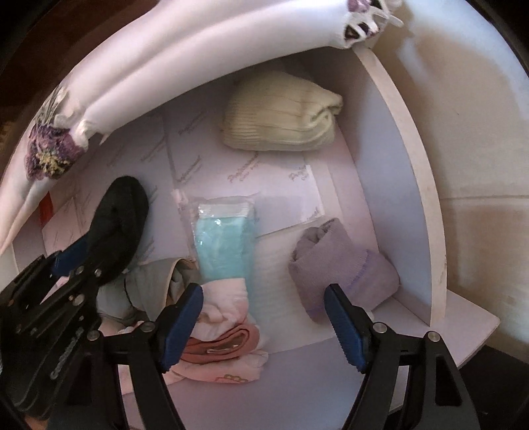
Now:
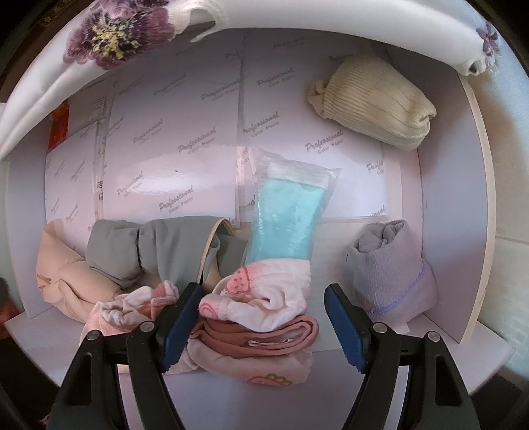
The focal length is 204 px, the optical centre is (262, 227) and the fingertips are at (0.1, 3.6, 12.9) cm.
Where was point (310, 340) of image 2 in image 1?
[251, 344]
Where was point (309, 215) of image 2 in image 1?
[234, 242]
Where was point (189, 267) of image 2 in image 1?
[161, 301]
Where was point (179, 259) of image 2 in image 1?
[154, 296]
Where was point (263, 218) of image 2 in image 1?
[199, 253]
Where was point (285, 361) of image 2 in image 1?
[236, 362]
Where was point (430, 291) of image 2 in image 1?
[385, 278]
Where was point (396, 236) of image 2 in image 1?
[322, 239]
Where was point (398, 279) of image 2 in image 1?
[332, 278]
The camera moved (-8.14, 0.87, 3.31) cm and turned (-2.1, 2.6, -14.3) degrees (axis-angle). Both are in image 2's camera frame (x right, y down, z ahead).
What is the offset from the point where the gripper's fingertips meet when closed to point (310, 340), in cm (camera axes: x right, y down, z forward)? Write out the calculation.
Match in image 1: (251, 344)
Lens distortion: too large to triangulate
Depth by eye ≈ 14.0 cm
Right of the camera ≈ 3.8 cm
Down from the camera ≈ 8.9 cm
Offset = (right, down, depth) − fingertips = (3.8, 8.9, 14.0) − (0.1, 3.6, 12.9) = (3.7, 5.3, 1.1) cm
Would closing now pinch that exact spot? no
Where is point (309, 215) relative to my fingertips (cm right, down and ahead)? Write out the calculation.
Match in image 1: (234, 242)
Lens distortion: small
Corrected for the turn = (234, 242) rotated by (2.1, -2.6, 14.3) degrees = (223, 226)
Shift in x = 223 − 309 = -86 px
Pixels from centre = 223 − 262 = -39 px
Depth = (focal length × move right − pixels from centre × move ahead) ÷ shift = (204 × (-8.14) − (-39) × 3.31) ÷ (-86) = (-1660.56 − (-129.09)) ÷ (-86) = -1531.47 ÷ (-86) = 17.8 cm
Right of the camera = (x − centre x) × depth ÷ focal length = (309 − 262) × 17.8 ÷ 204 = 4.1 cm
Down from the camera = (y − centre y) × depth ÷ focal length = (215 − 227) × 17.8 ÷ 204 = -1.0 cm
Offset = (right, down, depth) − fingertips = (4.1, -1.0, 17.8) − (0.1, 3.6, 12.9) = (4.0, -4.6, 4.9) cm
Would closing now pinch that exact spot? no
